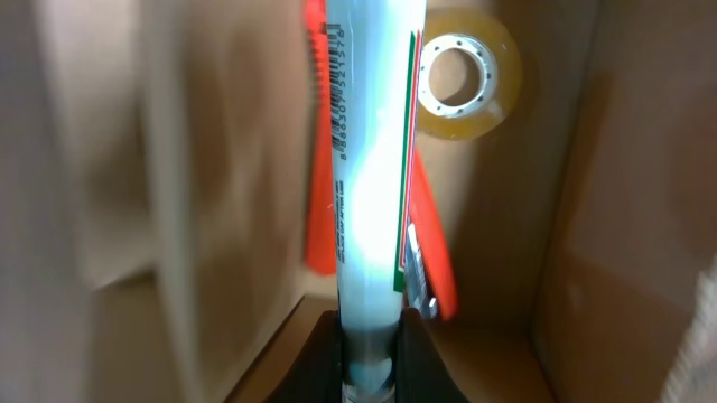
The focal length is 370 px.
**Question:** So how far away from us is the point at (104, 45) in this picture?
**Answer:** 0.199 meters

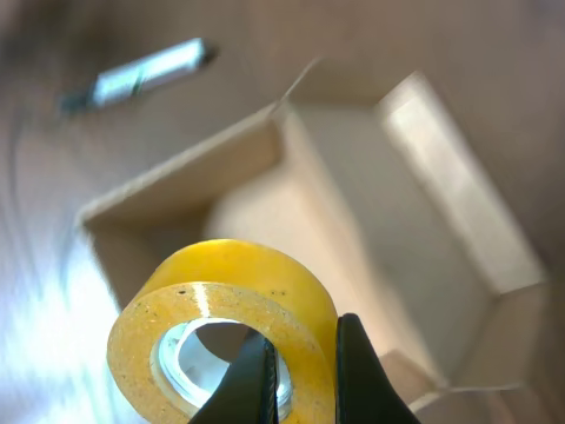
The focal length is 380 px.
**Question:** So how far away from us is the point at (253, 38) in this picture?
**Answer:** 0.357 meters

